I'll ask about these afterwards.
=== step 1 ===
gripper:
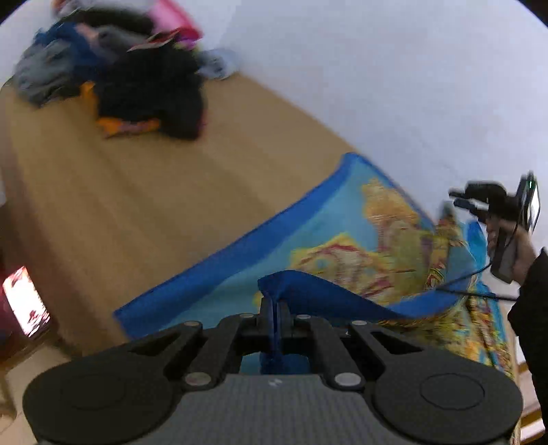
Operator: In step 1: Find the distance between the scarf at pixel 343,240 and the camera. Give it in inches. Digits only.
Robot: 16.2
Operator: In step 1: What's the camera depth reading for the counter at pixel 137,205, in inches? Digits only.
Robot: 10.9
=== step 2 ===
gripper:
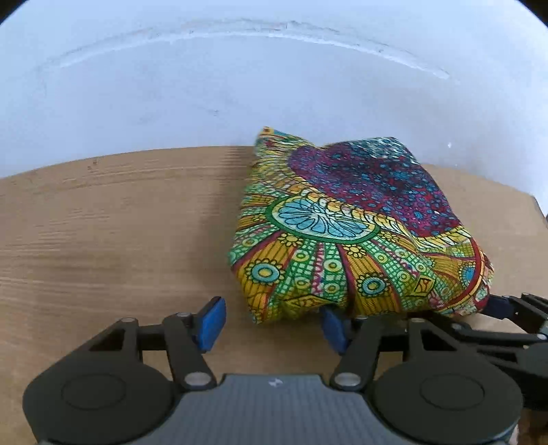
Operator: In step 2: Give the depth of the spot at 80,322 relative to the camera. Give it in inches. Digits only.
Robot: 7.3
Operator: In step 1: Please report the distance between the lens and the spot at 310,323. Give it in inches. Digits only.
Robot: 3.8
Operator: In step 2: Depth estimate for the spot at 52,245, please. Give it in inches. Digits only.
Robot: 9.4
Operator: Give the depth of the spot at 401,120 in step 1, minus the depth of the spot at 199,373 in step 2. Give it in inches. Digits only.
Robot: 24.1
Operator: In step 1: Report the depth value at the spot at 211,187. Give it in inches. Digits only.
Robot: 14.1
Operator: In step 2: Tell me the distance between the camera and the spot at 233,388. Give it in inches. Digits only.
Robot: 2.2
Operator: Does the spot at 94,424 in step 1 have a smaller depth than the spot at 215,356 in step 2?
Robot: yes
